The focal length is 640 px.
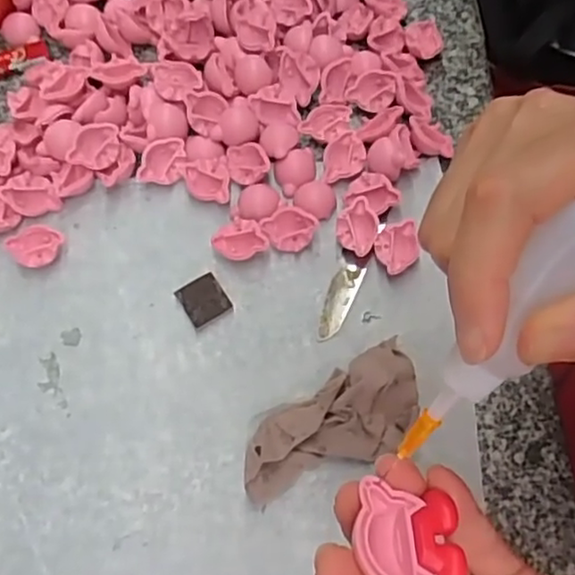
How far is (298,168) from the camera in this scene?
1.436 feet

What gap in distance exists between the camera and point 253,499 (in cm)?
36.3

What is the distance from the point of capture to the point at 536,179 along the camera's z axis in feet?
0.501

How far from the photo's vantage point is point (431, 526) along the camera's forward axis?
0.639ft

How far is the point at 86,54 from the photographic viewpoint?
0.493m

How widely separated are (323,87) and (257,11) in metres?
0.072

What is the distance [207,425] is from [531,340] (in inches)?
10.47

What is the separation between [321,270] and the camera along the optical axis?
421 millimetres

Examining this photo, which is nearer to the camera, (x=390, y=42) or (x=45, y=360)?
(x=45, y=360)

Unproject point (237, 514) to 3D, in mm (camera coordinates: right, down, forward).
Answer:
(-28, 131, 370)

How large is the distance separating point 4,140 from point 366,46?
264 mm

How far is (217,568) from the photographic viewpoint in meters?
0.359

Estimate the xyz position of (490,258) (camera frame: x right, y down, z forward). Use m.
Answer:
(0.050, -0.007, 0.153)

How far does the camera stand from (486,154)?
0.183m

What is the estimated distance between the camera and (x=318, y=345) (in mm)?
401

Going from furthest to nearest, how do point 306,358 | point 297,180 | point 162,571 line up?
point 297,180
point 306,358
point 162,571

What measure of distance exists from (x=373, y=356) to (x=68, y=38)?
333 millimetres

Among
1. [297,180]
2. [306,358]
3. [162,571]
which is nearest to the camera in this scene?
[162,571]

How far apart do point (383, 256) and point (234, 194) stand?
0.115 metres

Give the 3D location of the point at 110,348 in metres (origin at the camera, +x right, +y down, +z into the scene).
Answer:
(-0.112, 0.039, 0.418)

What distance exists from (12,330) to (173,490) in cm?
15.3

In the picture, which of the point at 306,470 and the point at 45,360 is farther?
the point at 45,360

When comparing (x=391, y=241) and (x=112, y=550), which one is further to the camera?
(x=391, y=241)
